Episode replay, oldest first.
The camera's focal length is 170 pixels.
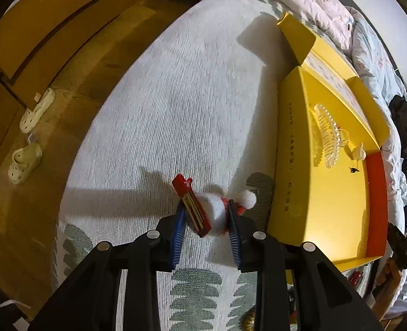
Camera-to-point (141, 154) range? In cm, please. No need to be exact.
14 centimetres
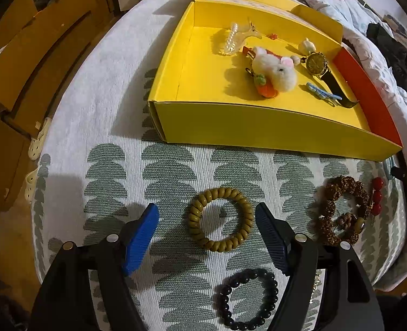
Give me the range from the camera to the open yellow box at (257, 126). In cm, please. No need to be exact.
12 centimetres
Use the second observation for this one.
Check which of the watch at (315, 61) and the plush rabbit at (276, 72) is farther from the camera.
The watch
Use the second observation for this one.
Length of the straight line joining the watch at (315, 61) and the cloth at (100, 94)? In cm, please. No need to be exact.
30 centimetres
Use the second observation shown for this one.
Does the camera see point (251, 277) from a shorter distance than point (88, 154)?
Yes
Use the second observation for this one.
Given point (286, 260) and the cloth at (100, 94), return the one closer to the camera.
Point (286, 260)
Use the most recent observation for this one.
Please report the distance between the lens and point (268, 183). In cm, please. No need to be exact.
15 centimetres
